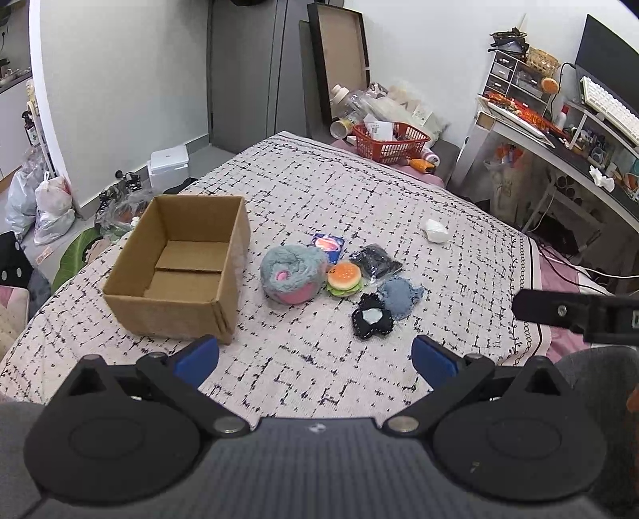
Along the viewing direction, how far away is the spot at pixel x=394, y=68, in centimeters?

~93.7 centimeters

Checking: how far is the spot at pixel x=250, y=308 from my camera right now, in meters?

~0.406 meters

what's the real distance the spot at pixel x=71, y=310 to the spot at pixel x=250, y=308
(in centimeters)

~29.8 centimeters

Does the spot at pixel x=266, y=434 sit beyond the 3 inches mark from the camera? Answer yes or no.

no

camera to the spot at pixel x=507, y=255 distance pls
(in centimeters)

~53.8 centimeters

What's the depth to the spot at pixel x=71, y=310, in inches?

~13.6 inches

